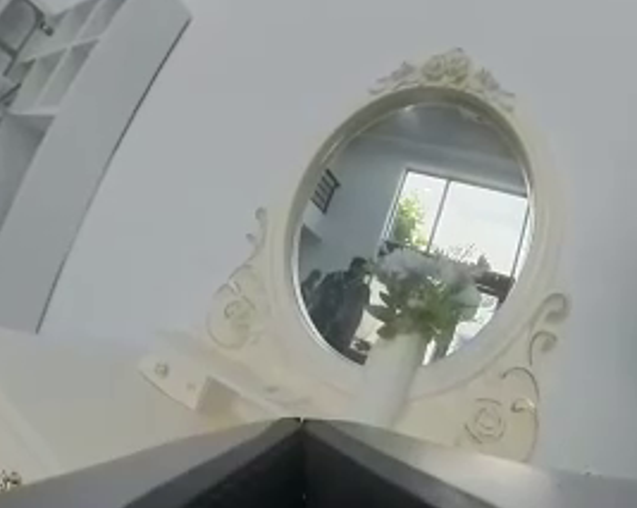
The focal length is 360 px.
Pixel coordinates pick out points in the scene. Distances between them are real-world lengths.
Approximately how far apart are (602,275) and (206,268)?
2.746 feet

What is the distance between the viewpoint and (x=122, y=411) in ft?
1.661

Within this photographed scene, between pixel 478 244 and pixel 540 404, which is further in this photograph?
pixel 478 244

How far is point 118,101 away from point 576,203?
4.673 feet

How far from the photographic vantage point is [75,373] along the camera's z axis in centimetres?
54.3

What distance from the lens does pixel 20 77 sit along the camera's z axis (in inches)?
58.56

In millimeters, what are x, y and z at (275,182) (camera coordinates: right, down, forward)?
(-103, -174, 862)

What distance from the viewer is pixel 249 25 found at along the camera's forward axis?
1132 mm

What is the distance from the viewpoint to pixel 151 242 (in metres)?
0.982

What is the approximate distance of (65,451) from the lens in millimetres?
344

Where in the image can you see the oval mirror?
(416, 232)

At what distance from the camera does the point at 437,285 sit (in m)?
0.486

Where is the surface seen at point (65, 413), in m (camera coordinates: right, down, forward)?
(-0.351, 0.227, 0.420)

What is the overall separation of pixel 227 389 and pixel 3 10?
12.038ft

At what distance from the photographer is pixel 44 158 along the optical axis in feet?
3.275

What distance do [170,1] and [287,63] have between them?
70.2 cm

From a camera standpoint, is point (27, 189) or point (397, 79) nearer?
point (397, 79)

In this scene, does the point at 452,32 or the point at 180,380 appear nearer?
the point at 180,380
